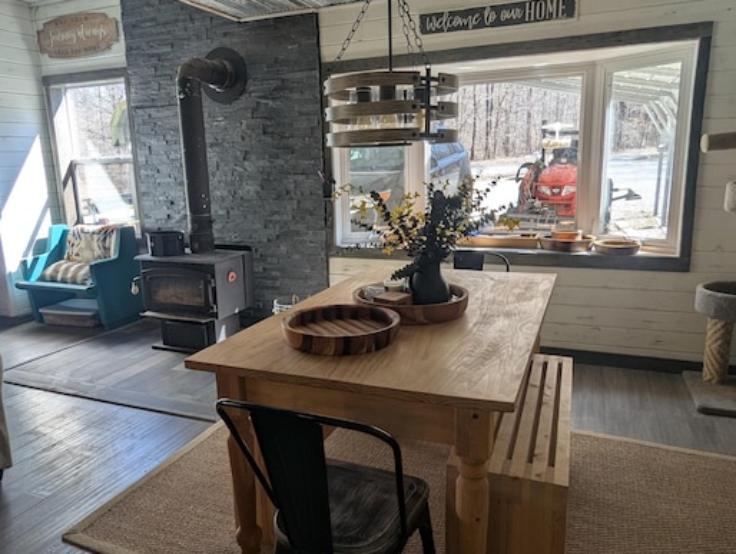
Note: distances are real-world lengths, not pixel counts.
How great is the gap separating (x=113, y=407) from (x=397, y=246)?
7.05ft

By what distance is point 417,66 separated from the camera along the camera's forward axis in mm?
3851

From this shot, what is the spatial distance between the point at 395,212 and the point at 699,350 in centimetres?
263

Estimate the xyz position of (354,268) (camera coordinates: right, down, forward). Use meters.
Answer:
(-0.11, -0.07, 4.26)

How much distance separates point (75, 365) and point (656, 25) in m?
4.38

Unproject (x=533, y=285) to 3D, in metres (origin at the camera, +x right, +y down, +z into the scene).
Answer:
(0.77, 0.04, 2.57)

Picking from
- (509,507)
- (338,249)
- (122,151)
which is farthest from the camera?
(122,151)

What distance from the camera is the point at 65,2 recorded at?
4.83m

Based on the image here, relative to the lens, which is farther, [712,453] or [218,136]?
[218,136]

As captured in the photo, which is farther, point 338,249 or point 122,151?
point 122,151

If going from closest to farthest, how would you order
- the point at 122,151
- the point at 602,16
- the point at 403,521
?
the point at 403,521
the point at 602,16
the point at 122,151

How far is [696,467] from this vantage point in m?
2.46

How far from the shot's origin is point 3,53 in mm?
4803

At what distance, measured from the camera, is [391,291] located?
2191 mm

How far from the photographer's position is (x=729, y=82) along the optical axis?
3191 millimetres

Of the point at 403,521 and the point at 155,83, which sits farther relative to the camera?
the point at 155,83

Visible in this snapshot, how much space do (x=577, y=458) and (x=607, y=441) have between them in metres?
0.25

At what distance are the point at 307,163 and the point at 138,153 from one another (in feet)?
5.39

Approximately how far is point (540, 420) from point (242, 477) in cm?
102

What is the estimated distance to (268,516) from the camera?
1965 mm

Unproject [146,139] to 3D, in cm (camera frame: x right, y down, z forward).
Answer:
(-190, -118, 468)

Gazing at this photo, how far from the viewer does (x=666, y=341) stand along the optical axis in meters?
3.58

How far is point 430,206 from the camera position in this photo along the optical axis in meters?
2.00
